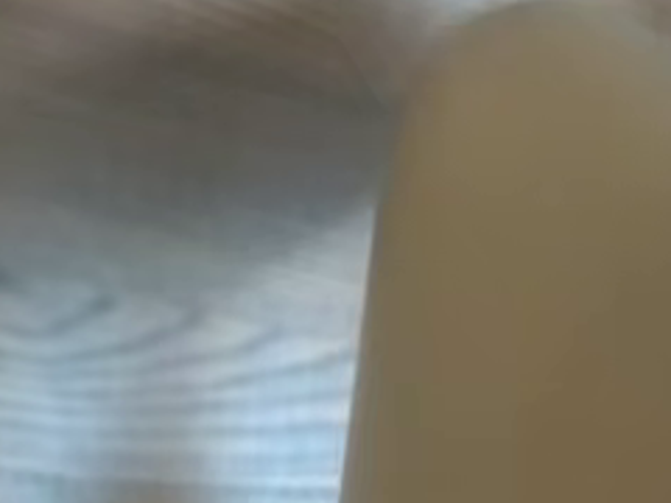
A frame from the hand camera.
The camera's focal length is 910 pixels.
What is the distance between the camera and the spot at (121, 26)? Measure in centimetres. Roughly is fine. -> 29
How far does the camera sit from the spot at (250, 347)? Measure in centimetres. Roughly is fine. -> 34
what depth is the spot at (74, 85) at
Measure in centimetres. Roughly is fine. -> 30
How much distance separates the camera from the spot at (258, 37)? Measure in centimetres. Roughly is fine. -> 30
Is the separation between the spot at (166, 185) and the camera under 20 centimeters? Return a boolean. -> False
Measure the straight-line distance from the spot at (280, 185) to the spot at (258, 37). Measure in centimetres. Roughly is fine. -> 5
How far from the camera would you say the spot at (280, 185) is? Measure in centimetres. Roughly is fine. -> 32
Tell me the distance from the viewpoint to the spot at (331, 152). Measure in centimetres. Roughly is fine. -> 31
